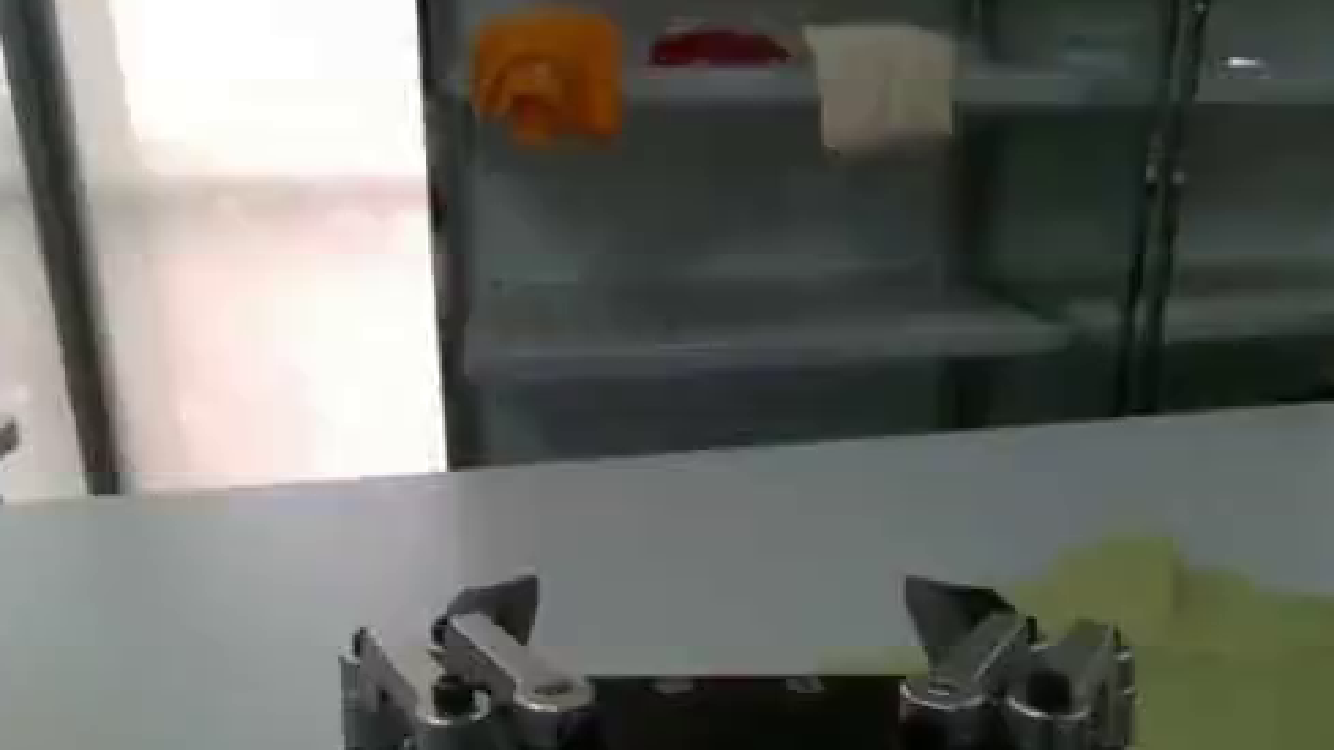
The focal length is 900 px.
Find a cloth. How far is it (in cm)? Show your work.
Pixel: (546, 61)
Opposite edges: (476, 76), (620, 76)
Size in pixels = 620 − 476 = 144 px
True size ≈ 17.7 cm
Depth = focal length × true size ÷ size in pixels = 900 × 17.7 ÷ 144 = 110.6 cm
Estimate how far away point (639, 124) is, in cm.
149.4
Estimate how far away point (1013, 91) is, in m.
1.252
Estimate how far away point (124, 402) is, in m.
1.679
